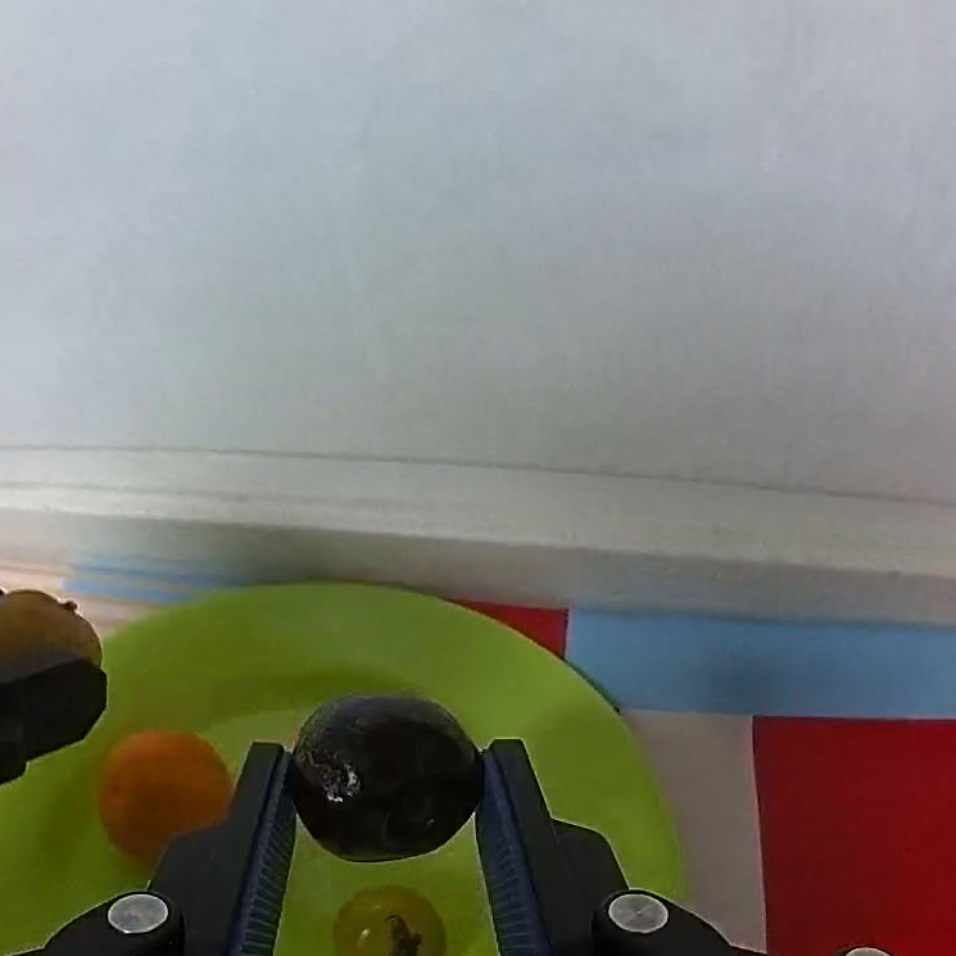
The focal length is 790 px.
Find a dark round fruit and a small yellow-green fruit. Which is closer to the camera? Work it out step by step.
Dark round fruit: pixel (384, 796), depth ≈ 11.0 cm
Small yellow-green fruit: pixel (390, 937), depth ≈ 17.4 cm
Depths: 11.0 < 17.4
Closer to the camera: dark round fruit
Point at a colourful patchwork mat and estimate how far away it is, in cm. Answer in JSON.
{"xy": [952, 825], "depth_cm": 19.8}
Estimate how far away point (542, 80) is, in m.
0.172
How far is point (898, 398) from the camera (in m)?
0.208
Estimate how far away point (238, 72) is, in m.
0.182
